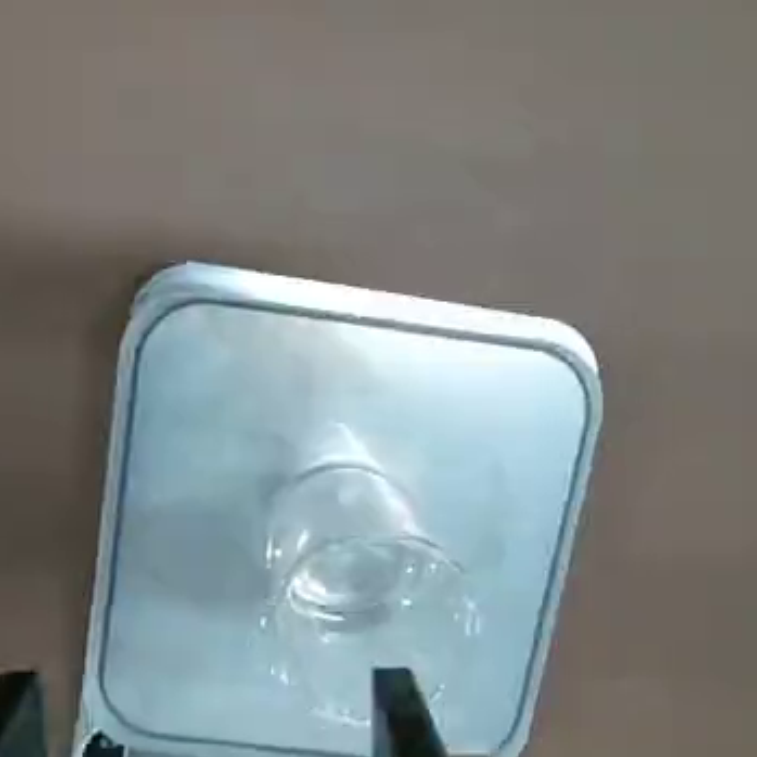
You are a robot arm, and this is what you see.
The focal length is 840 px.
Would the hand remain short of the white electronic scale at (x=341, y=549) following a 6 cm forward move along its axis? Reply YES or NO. YES
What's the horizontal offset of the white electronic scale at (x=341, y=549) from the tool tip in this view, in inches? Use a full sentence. With respect to the gripper tips, the lateral displacement of the white electronic scale at (x=341, y=549) is 1.3 in to the right.
